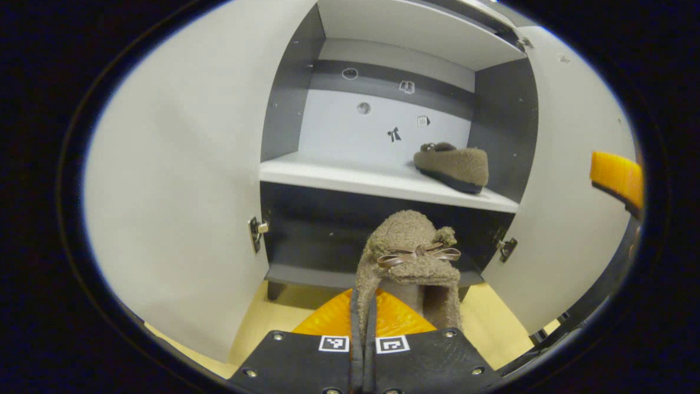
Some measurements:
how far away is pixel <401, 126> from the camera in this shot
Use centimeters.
47.1 centimeters

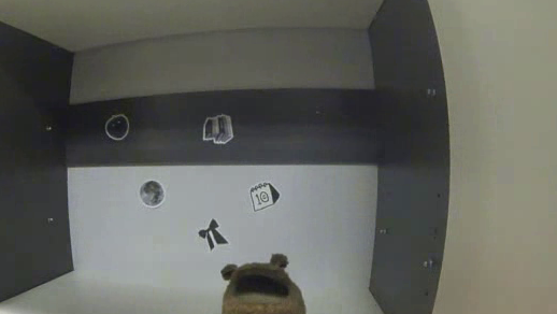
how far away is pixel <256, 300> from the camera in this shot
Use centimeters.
25.6 centimeters

